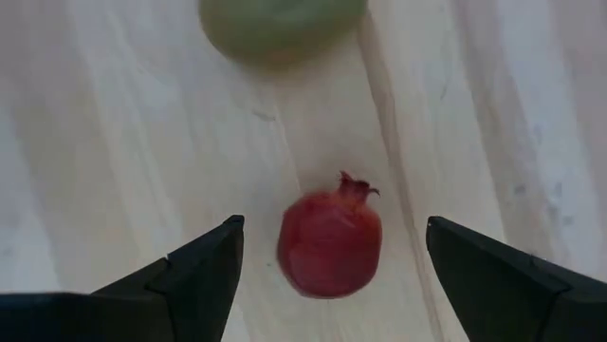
Can you estimate how wide the red fruit at x=330, y=244 actually is?
A) 0.024 m
B) 0.041 m
Answer: B)
Checking: how far is the red fruit at x=330, y=244 from my camera right now?
A) 0.023 m
B) 0.069 m
C) 0.119 m
D) 0.040 m
Answer: C)
